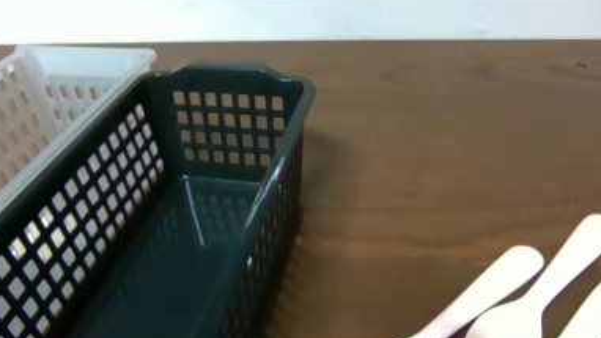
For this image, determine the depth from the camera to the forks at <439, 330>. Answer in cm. roughly 27.0 cm
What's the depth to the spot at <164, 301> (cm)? roughly 29.8 cm
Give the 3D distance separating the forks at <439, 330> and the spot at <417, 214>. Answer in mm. roughly 98 mm
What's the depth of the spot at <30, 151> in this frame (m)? roughly 0.412 m
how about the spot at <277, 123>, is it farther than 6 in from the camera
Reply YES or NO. YES
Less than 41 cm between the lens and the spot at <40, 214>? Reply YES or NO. YES
